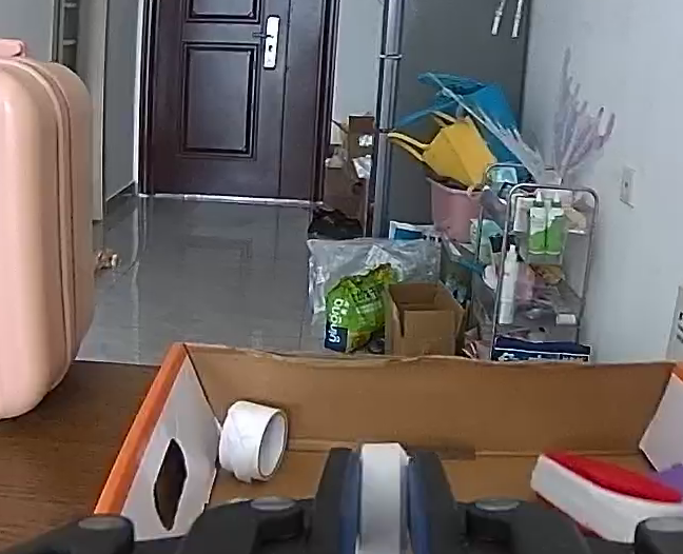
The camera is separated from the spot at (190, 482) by 416 millimeters.
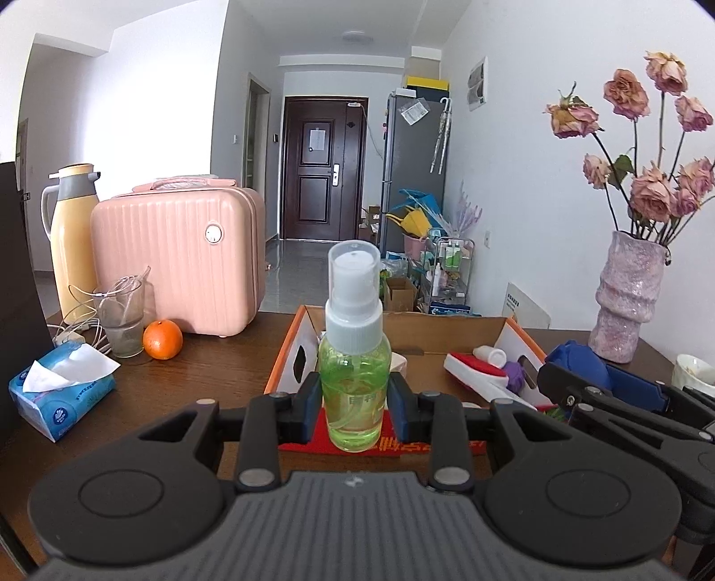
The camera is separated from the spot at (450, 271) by 1989 millimeters.
